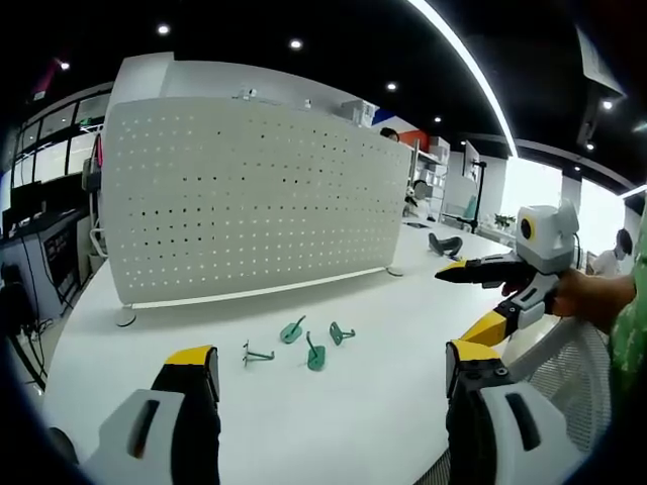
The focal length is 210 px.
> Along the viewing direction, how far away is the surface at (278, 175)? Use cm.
I'd say 36.4 cm.
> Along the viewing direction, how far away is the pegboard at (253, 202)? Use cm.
I'd say 35.5 cm.
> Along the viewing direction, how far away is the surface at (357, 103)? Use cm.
I'd say 253.6 cm.
